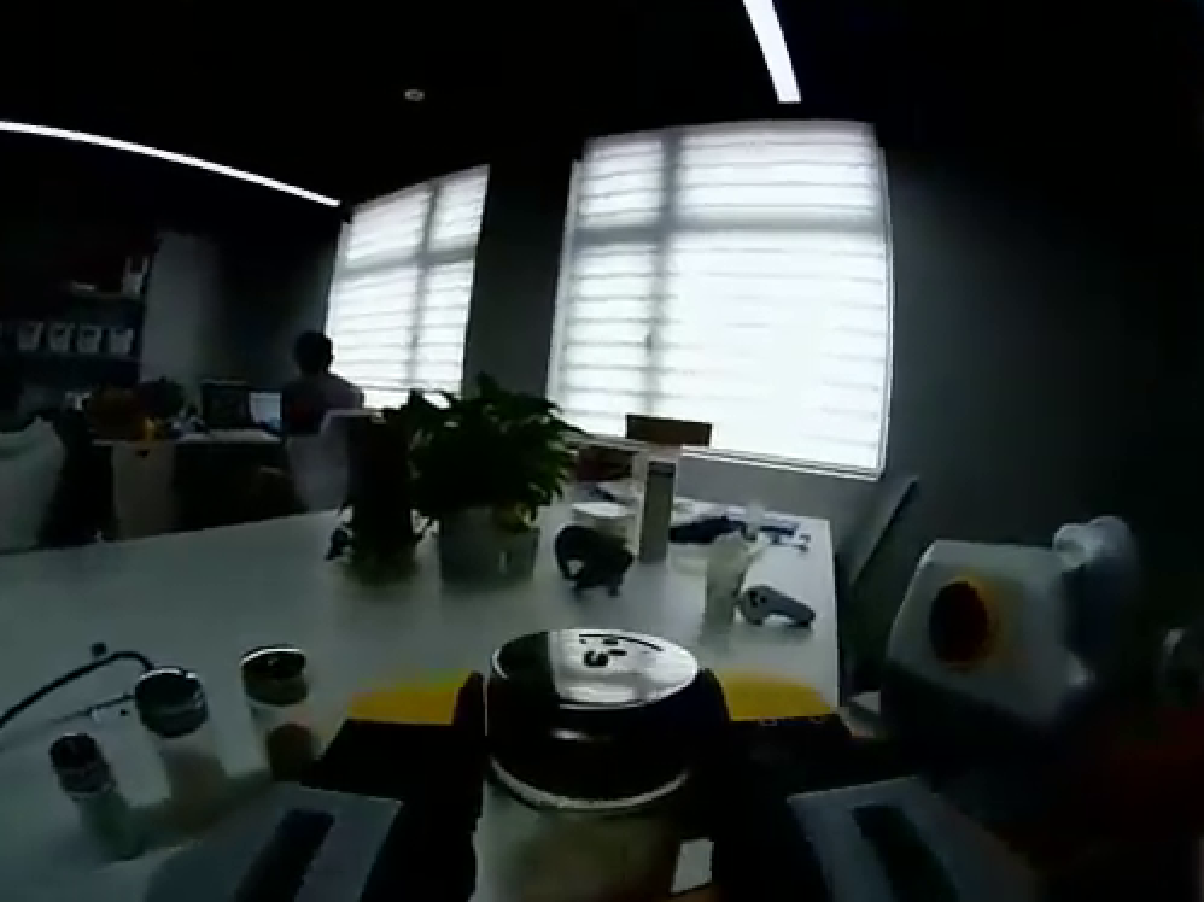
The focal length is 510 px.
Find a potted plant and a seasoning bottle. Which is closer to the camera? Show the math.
Potted plant: pixel (491, 457), depth ~ 89.9 cm
Seasoning bottle: pixel (276, 683), depth ~ 27.4 cm
Depths: 27.4 < 89.9
Answer: seasoning bottle
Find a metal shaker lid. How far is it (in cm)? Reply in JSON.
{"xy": [592, 710], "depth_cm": 8.1}
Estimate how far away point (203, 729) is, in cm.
22.4
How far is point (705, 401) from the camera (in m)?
2.382
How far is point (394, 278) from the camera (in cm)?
338.9
